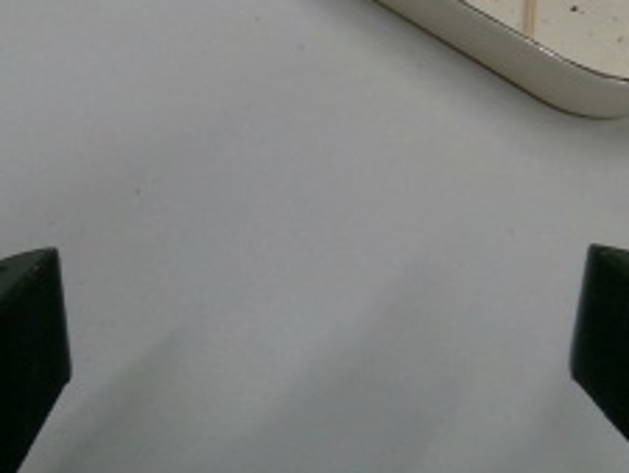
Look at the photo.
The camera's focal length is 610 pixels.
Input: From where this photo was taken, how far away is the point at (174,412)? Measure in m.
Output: 0.116
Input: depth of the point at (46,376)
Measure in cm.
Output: 8.3
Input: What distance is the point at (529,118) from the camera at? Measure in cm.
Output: 17.9
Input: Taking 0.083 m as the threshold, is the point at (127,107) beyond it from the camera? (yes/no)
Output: Yes.
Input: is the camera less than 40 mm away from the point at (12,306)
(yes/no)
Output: No.
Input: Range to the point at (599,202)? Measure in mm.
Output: 164
